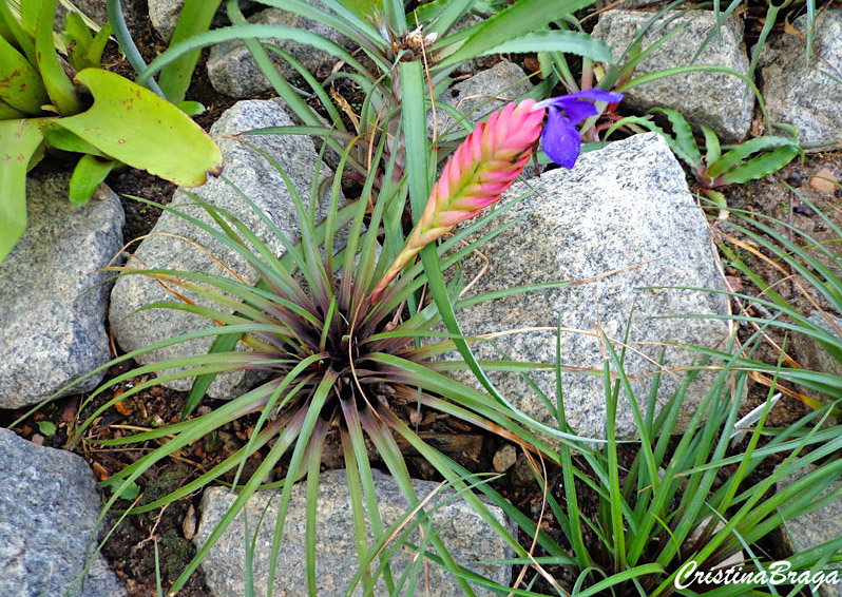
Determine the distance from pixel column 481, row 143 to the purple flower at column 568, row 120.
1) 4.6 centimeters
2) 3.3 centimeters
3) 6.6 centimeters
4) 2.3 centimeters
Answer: 3
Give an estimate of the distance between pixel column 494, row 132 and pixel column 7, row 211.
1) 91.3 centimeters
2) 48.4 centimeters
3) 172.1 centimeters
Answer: 2
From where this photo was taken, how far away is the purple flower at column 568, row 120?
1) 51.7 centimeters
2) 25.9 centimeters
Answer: 1
